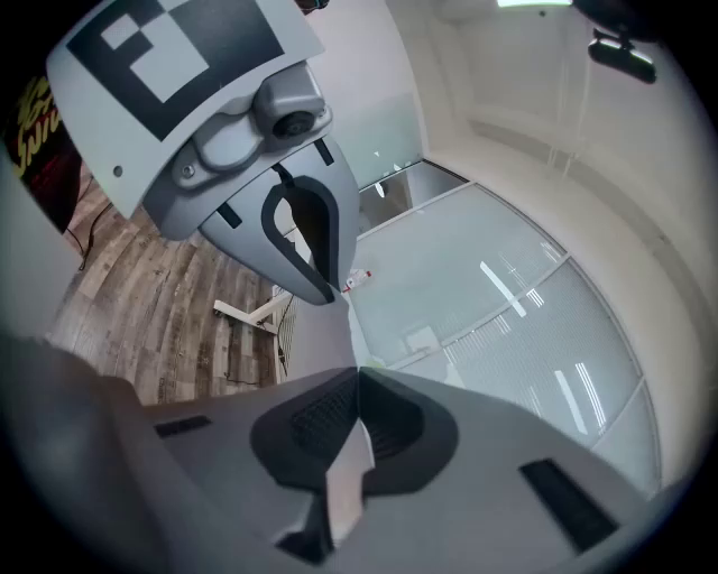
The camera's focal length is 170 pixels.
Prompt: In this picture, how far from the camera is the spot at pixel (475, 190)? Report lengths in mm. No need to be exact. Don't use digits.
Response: One thousand one hundred eighty-nine millimetres.

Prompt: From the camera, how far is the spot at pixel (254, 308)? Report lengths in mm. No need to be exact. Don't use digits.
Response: One thousand one hundred seventy-two millimetres.

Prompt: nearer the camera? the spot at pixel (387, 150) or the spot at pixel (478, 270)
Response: The spot at pixel (478, 270).

